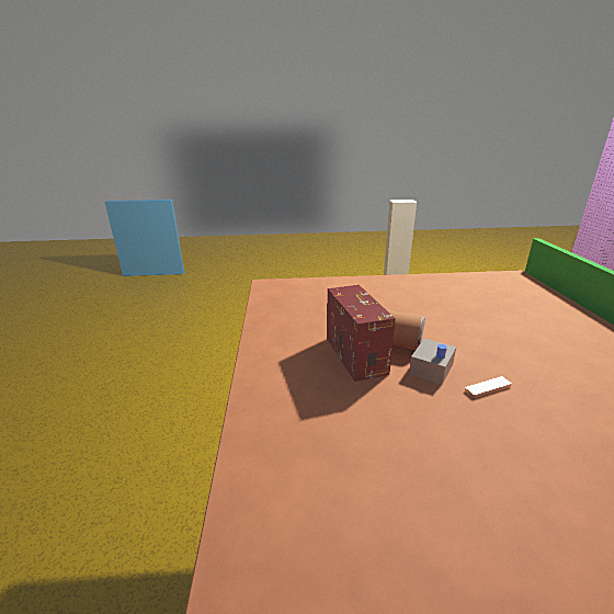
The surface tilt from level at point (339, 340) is 90 deg.
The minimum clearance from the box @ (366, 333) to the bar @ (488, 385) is 13 cm.
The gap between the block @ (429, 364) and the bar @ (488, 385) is 4 cm.
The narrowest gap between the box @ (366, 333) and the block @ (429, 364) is 4 cm.
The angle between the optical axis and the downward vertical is 64 deg.
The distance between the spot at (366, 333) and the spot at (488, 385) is 24 cm.
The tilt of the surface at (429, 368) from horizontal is 89 deg.
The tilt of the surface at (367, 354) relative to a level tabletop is 90 deg.
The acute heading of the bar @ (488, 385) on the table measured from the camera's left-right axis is 21 deg.
